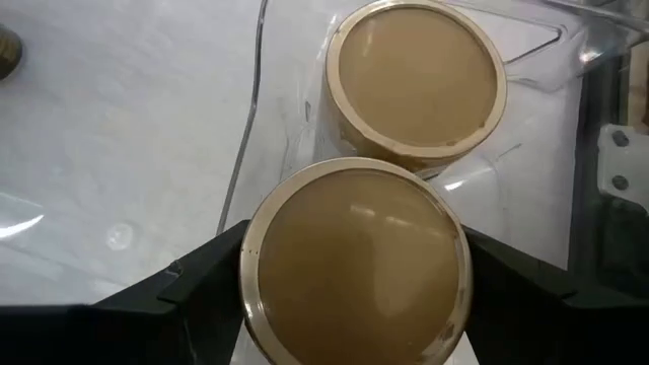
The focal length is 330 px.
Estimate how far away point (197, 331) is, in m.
0.065
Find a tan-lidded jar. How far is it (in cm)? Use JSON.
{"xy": [357, 266], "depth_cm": 8.2}
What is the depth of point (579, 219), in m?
0.220
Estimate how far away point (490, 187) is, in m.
0.226
